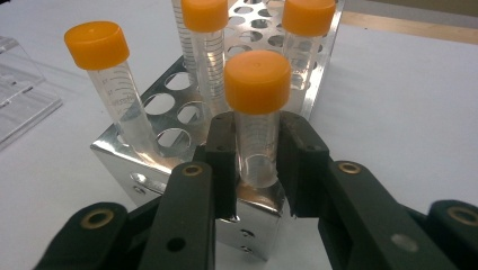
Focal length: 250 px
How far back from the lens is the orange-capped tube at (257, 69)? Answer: 0.066 m
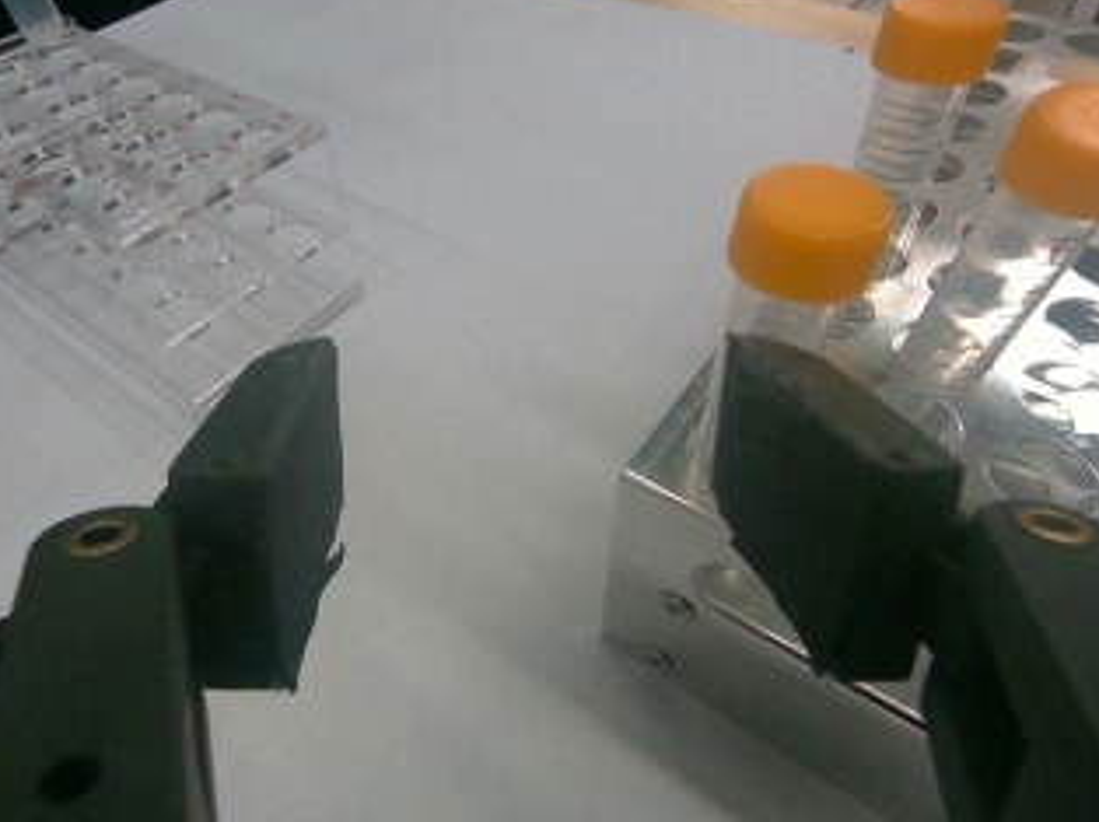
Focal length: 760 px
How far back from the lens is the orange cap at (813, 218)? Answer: 0.104 m
